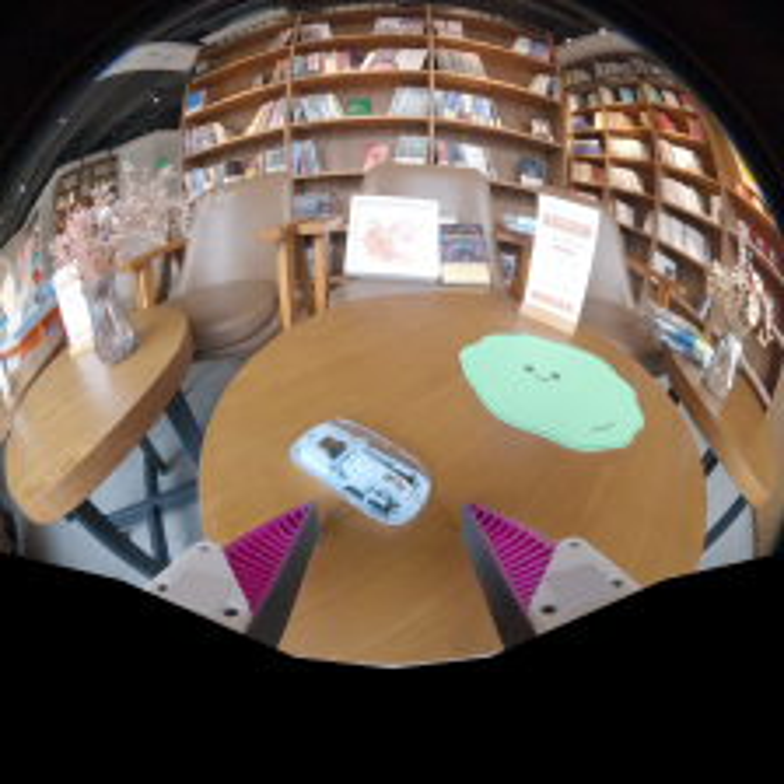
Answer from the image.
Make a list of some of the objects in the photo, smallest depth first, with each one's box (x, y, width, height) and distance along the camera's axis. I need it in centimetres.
green mouse pad: [458, 336, 186, 116]; 31.9 cm
white menu sign: [522, 192, 76, 137]; 37.6 cm
book: [441, 224, 49, 60]; 89.6 cm
white framed picture: [343, 196, 98, 88]; 89.8 cm
brown leather chair: [301, 161, 203, 151]; 90.1 cm
brown leather chair: [122, 172, 176, 188]; 97.3 cm
book: [396, 136, 31, 28]; 138.7 cm
book: [522, 158, 24, 28]; 148.3 cm
book: [364, 144, 24, 28]; 157.0 cm

